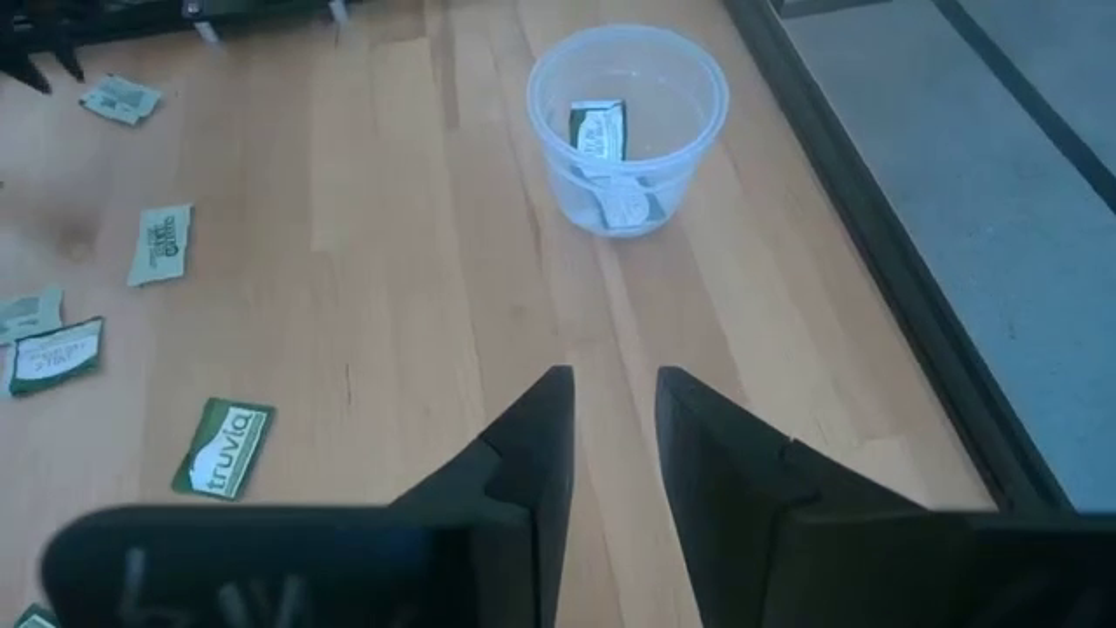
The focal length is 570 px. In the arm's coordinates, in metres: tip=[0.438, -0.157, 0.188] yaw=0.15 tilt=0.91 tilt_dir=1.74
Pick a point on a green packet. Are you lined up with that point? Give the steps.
Green packet: at (215, 470)
Where the gripper would land if it went straight down: (588, 558)
Gap right in the picture ≈ -0.197 m
Gap up in the picture ≈ 0.042 m
Picture right, in the arm's axes = (cos(yaw), sin(yaw)) = (cos(0.15), sin(0.15)) = (0.989, 0.149)
Picture up, in the arm's axes = (-sin(yaw), cos(yaw)) = (-0.149, 0.989)
Move = gap right × picture right + gap up × picture up = -0.197 × (0.989, 0.149) + 0.042 × (-0.149, 0.989) = (-0.201, 0.012) m
Target = tip + move = (0.438, -0.157) + (-0.201, 0.012) = (0.237, -0.145) m
Length of the move = √((-0.201)² + 0.012²) = 0.201 m
Lined up (within 0.02 m)? 0.201 ≥ 0.02, so no
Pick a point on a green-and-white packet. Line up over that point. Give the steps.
Green-and-white packet: at (164, 224)
Where the gripper would land if it went straight down: (588, 558)
Gap right in the picture ≈ -0.279 m
Gap up in the picture ≈ 0.205 m
Picture right, in the arm's axes = (cos(yaw), sin(yaw)) = (cos(0.15), sin(0.15)) = (0.989, 0.149)
Picture up, in the arm's axes = (-sin(yaw), cos(yaw)) = (-0.149, 0.989)
Move = gap right × picture right + gap up × picture up = -0.279 × (0.989, 0.149) + 0.205 × (-0.149, 0.989) = (-0.306, 0.161) m
Target = tip + move = (0.438, -0.157) + (-0.306, 0.161) = (0.132, 0.004) m
Length of the move = √((-0.306)² + 0.161²) = 0.346 m
Lined up before the move (within 0.02 m)? 0.346 ≥ 0.02, so no
